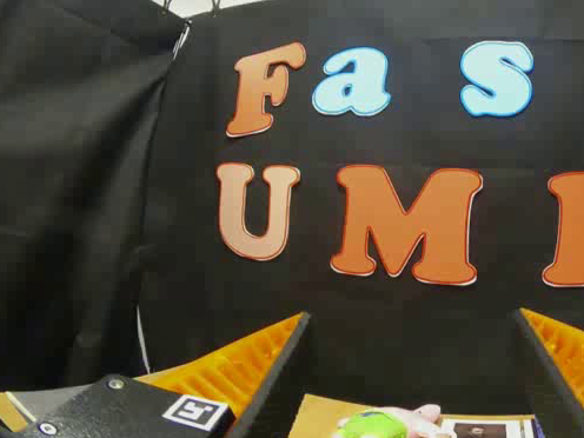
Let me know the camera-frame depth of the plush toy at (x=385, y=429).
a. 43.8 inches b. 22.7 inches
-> b
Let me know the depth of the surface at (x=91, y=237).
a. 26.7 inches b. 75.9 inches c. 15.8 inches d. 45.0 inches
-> d
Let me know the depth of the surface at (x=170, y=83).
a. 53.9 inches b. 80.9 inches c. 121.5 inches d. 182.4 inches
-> a
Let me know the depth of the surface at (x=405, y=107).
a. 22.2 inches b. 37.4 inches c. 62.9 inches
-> b
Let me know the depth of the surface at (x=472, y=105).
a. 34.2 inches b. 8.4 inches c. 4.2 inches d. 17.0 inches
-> a
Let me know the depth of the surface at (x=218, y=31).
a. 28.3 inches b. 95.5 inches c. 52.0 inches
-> c
